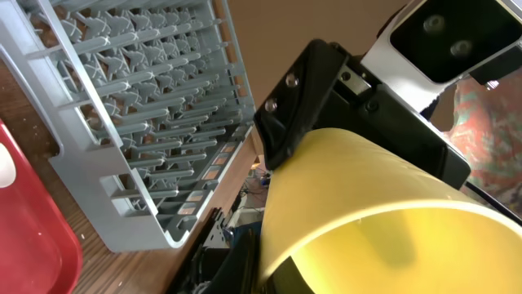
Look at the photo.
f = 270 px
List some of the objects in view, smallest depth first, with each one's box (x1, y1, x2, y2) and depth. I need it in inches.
red tray: [0, 120, 82, 294]; 11.1 in
gray plastic dish rack: [0, 0, 255, 252]; 17.1 in

